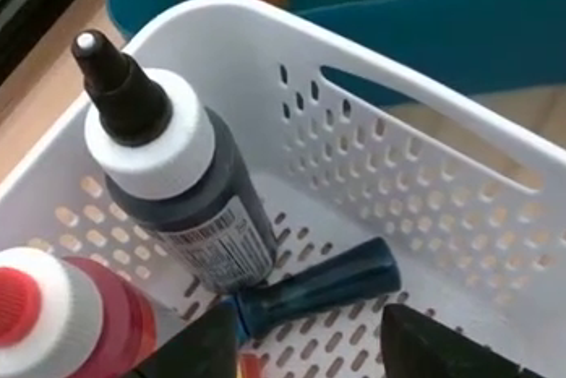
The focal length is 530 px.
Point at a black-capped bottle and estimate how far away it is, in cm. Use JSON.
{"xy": [161, 145], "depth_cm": 11.4}
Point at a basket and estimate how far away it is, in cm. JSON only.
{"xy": [565, 268], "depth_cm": 13.8}
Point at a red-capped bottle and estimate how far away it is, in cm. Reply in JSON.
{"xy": [54, 323], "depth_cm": 10.4}
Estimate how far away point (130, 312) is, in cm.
12.6
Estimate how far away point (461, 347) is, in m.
0.081
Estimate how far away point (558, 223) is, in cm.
12.7
